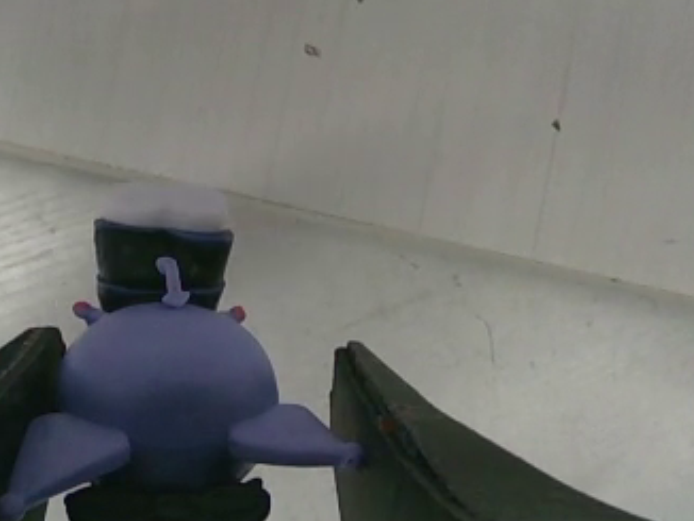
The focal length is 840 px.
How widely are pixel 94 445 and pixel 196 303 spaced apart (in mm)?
31

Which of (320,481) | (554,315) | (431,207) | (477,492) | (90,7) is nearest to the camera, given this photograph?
(477,492)

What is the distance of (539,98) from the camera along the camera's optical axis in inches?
9.72

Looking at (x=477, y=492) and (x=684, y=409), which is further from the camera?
(x=684, y=409)

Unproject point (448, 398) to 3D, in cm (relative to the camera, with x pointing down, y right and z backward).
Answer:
(5.0, 3.5, -30.9)

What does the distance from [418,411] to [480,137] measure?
0.14m

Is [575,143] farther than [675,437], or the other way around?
[675,437]

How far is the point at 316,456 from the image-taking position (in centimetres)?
11.8

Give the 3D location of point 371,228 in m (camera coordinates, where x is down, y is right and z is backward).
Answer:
(-0.009, 0.006, -0.234)

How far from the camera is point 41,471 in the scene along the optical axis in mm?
108

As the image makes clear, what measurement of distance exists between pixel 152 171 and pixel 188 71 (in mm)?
28

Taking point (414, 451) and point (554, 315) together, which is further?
point (554, 315)

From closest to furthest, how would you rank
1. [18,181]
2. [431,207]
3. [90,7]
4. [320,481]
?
[90,7] → [431,207] → [18,181] → [320,481]

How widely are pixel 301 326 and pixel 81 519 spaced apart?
17.9 cm

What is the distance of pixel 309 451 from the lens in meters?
0.12

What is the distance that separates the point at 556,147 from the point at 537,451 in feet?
0.41

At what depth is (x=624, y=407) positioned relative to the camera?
13.03 inches

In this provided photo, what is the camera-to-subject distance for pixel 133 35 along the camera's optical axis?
0.21 meters

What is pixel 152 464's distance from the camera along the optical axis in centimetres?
11.8

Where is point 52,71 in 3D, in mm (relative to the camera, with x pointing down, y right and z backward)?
(-48, -75, -204)

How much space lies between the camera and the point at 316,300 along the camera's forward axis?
11.58 inches

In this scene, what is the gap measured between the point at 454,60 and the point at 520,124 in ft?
0.09

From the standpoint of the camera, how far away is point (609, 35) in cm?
25.4
